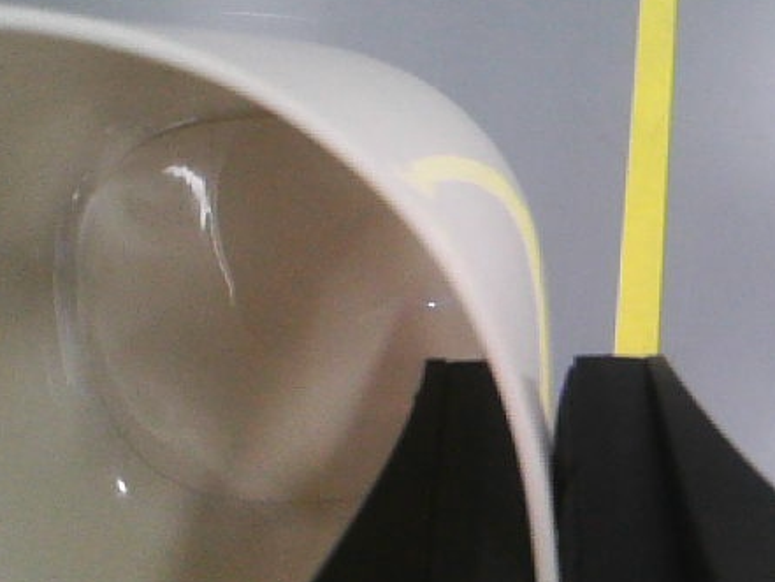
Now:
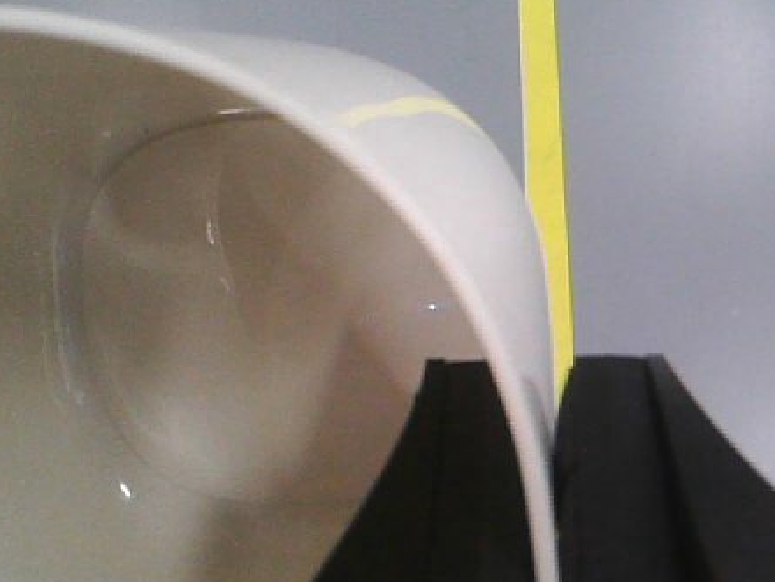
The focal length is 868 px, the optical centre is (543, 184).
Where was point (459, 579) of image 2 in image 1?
on the gripper
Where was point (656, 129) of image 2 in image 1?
[760, 124]
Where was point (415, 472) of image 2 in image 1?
on the gripper
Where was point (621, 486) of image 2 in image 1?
on the gripper
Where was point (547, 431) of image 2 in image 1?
on the gripper
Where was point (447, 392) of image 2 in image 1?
on the gripper
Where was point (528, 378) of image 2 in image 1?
on the gripper
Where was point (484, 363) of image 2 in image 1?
on the gripper
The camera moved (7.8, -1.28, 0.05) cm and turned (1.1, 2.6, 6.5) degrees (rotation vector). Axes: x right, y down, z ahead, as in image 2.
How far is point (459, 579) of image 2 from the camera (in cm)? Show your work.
Match in image 1: it moves with the camera, so can't triangulate
Estimated depth ~ 7.7 cm
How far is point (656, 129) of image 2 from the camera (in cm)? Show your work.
Match in image 1: (760, 124)
Lens distortion: small
With the camera's turn undone = (760, 124) rotated by (-1.1, -2.6, -6.5) degrees = (711, 120)
Parallax in x = 711 - 656 = 55 px
Pixels from centre = 711 - 543 = 168 px
Depth = (focal length * move right - pixels from centre * move ahead) / parallax = (868 * 7.8 - 168 * 0.05) / 55 = (6770.4 - 8.4) / 55 = 6762 / 55 = 122.9 cm
